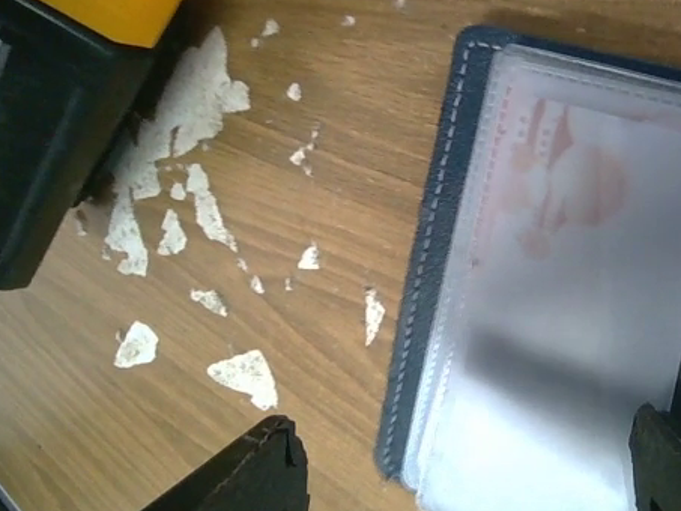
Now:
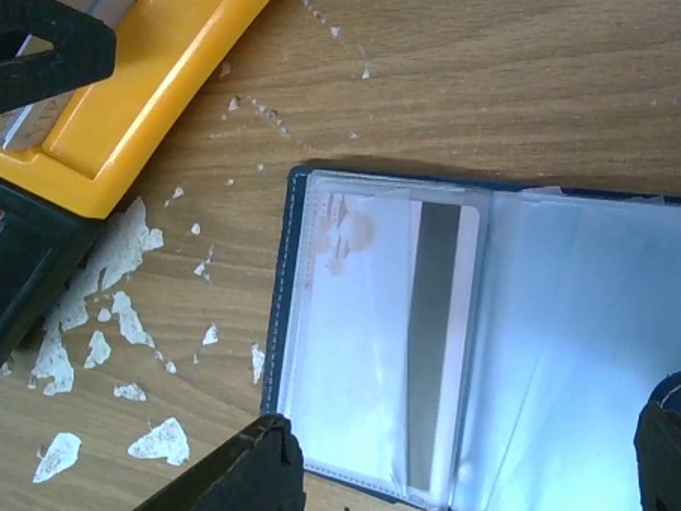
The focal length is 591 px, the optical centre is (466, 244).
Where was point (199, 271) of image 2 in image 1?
[297, 159]
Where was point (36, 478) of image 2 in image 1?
[117, 362]
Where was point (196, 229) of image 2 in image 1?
[294, 92]
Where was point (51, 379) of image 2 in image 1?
[125, 255]
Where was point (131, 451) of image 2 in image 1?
[211, 372]
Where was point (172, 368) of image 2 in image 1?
[258, 287]
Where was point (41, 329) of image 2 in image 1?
[110, 190]
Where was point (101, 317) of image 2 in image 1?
[174, 194]
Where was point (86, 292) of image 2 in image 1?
[157, 155]
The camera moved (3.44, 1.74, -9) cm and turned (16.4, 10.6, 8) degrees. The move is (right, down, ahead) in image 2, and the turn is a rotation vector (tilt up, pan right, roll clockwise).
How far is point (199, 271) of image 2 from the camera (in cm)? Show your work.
Same point in image 1: (297, 159)
Lens distortion: small
With the camera's turn undone = (297, 159) rotated by (-16.4, -10.6, -8) degrees = (170, 364)
Disparity in y = 364 - 271 = 93 px
Pixels from centre = 364 - 244 = 120 px
Depth = (focal length * move down - pixels from centre * move ahead) / disparity = (591 * 1.74 - 120 * (-9)) / 93 = (1028.34 - (-1080)) / 93 = 2108.34 / 93 = 22.7 cm
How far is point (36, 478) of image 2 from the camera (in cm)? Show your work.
Same point in image 1: (117, 362)
Lens distortion: small
With the camera's turn undone = (117, 362) rotated by (-16.4, -10.6, -8) degrees = (-73, 664)
Disparity in y = 664 - 478 = 186 px
Pixels from centre = 664 - 244 = 420 px
Depth = (focal length * move down - pixels from centre * move ahead) / disparity = (591 * 1.74 - 420 * (-9)) / 186 = (1028.34 - (-3780)) / 186 = 4808.34 / 186 = 25.9 cm
